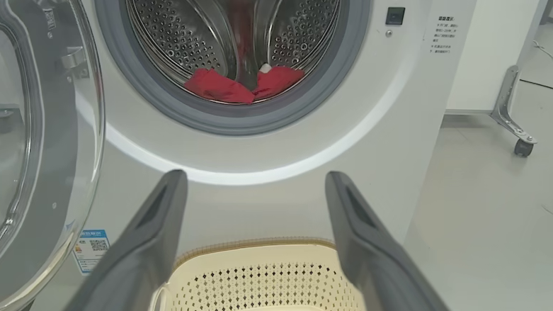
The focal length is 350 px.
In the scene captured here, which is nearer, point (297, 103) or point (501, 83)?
point (297, 103)

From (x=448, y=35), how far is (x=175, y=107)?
35.8 cm

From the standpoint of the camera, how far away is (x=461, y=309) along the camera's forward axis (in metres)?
0.607

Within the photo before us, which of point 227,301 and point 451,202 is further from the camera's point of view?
point 451,202

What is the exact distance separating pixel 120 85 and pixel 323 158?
29.4 centimetres

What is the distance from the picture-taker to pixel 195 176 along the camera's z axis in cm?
50.5

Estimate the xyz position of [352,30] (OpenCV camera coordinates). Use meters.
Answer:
(0.094, -0.153, 0.418)

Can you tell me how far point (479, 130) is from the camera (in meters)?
1.178

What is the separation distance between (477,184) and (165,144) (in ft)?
2.659

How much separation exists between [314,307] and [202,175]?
0.276m

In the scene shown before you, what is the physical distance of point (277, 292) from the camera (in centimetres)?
56.6

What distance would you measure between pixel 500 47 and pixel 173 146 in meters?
1.040

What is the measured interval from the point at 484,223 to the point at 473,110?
0.511 metres

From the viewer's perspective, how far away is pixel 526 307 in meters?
0.624

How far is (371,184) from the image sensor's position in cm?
53.8

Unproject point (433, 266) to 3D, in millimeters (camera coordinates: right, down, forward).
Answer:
(296, 208, 686)

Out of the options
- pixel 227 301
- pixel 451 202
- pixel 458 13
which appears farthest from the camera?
pixel 451 202

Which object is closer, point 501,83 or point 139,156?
point 139,156

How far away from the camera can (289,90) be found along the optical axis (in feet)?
1.583

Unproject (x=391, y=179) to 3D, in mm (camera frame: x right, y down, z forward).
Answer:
(173, 36, 538)

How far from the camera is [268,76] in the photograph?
51.4 centimetres

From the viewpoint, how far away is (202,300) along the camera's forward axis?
54.3cm

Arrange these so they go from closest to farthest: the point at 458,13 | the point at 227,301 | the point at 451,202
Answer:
1. the point at 458,13
2. the point at 227,301
3. the point at 451,202
